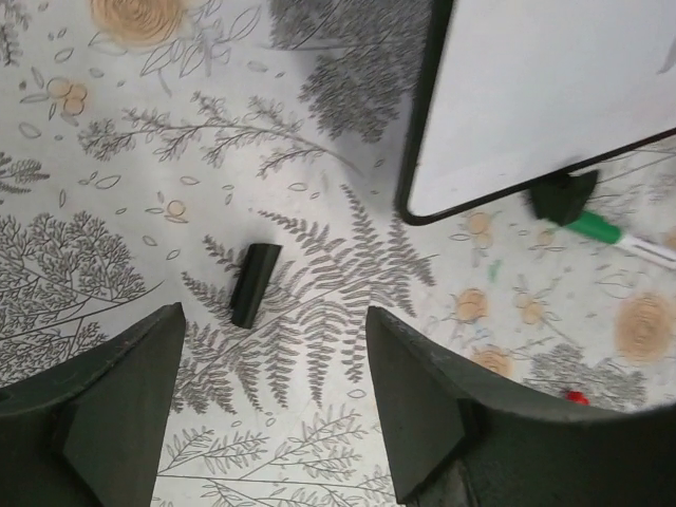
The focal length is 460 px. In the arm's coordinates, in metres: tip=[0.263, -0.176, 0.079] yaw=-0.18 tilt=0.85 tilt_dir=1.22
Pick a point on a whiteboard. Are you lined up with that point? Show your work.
Whiteboard: at (565, 79)
Spot straight below the gripper: (248, 294)
Gap right in the picture ≈ 0.113 m
Gap up in the picture ≈ 0.087 m
Picture right, in the arm's axes = (cos(yaw), sin(yaw)) = (cos(-0.18), sin(-0.18)) = (0.984, -0.179)
Picture up, in the arm's axes = (-sin(yaw), cos(yaw)) = (0.179, 0.984)
Move = gap right × picture right + gap up × picture up = 0.113 × (0.984, -0.179) + 0.087 × (0.179, 0.984) = (0.127, 0.065) m
New position = tip + move = (0.263, -0.176) + (0.127, 0.065) = (0.390, -0.111) m
Distance to move = √(0.127² + 0.065²) = 0.143 m
Lined up (within 0.02 m)? 0.143 ≥ 0.02, so no
